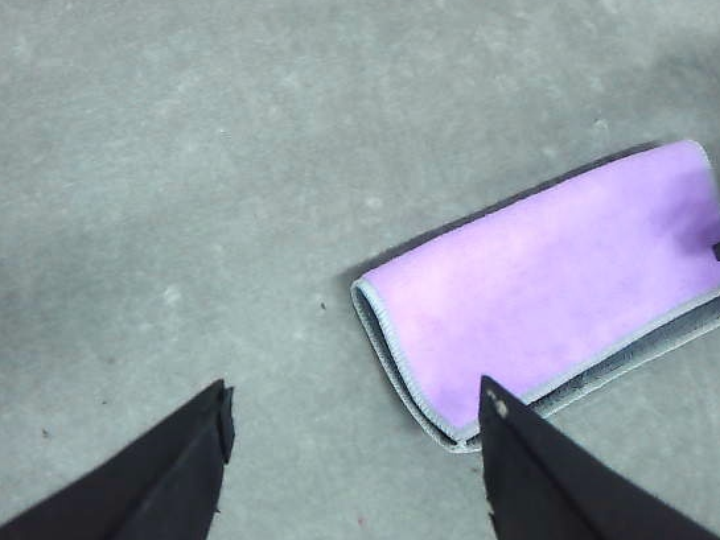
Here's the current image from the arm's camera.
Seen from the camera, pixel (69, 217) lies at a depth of 0.312 m.
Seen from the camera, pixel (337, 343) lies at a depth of 0.334 m.
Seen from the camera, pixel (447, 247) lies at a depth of 0.344 m.
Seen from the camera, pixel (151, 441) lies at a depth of 0.099 m.
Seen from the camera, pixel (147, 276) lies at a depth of 0.316 m.
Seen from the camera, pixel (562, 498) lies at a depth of 0.087 m.
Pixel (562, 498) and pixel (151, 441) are 0.064 m apart.
